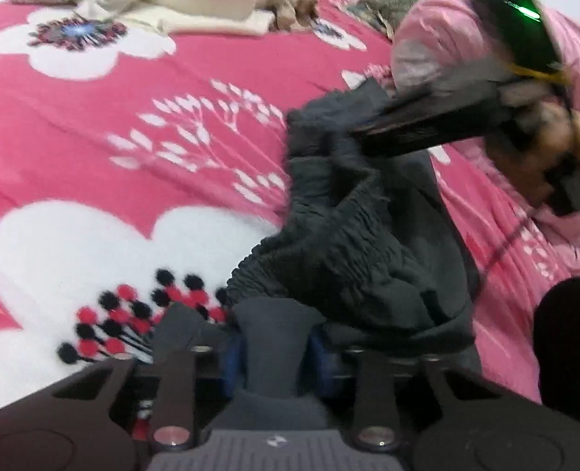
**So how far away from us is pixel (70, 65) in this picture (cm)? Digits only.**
26.0

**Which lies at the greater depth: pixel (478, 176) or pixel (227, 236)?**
pixel (478, 176)

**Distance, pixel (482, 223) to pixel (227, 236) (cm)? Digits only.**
34.2

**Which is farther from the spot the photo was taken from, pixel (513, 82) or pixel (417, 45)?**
pixel (417, 45)

